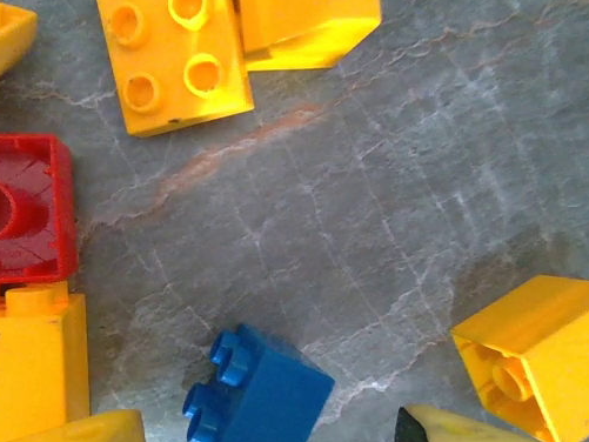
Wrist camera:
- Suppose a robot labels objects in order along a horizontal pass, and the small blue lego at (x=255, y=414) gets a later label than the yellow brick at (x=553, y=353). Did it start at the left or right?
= right
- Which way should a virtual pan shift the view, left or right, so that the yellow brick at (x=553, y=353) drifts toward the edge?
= left
